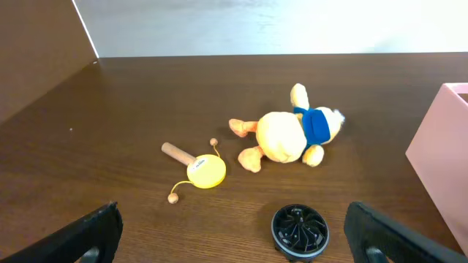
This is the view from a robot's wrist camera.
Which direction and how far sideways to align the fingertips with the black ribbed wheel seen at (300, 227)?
Right: 6.1 centimeters.

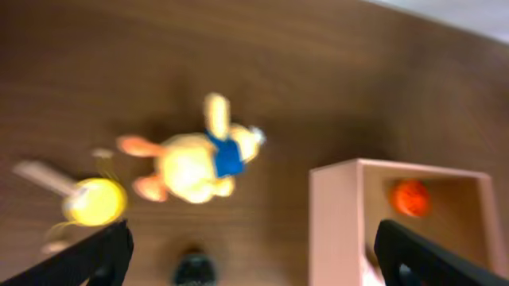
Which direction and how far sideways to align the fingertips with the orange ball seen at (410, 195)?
Right: 22.7 centimeters.

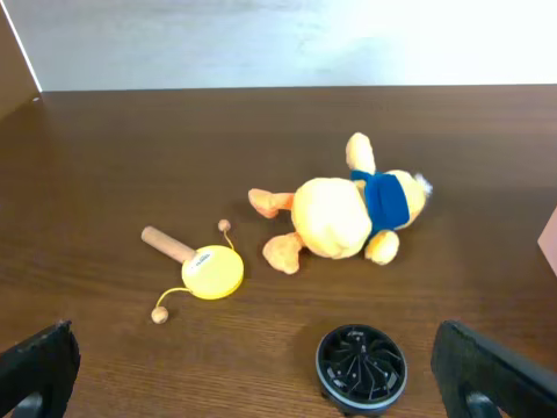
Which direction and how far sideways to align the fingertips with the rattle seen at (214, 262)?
Left: 3.6 centimeters.

